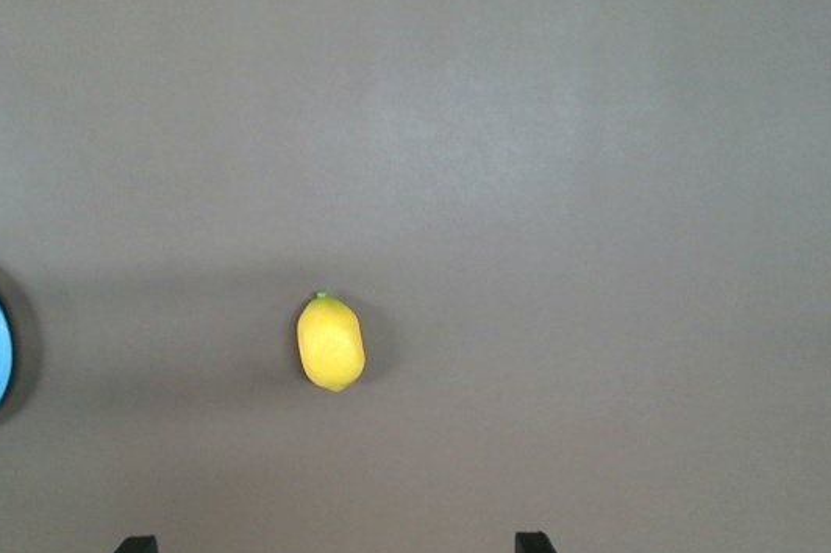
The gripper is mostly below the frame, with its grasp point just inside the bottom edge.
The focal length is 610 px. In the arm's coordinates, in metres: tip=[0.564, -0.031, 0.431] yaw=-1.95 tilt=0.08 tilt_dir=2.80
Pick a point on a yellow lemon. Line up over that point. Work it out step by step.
Yellow lemon: at (331, 342)
Where the gripper would land: (362, 294)
Error right in the picture: about -0.027 m
Error up in the picture: about -0.035 m
Picture right, in the arm's axes = (cos(yaw), sin(yaw)) = (cos(-1.95), sin(-1.95)) = (-0.370, -0.929)
Picture up, in the arm's axes = (-sin(yaw), cos(yaw)) = (0.929, -0.370)
Move = error right * picture right + error up * picture up = -0.027 * (-0.370, -0.929) + (-0.035) * (0.929, -0.370) = (-0.023, 0.038) m
New position = tip + move = (0.564, -0.031) + (-0.023, 0.038) = (0.541, 0.007) m
Length of the move = sqrt((-0.023)^2 + 0.038^2) = 0.044 m
Lined up already (within 0.02 m)? 0.044 >= 0.02, so no
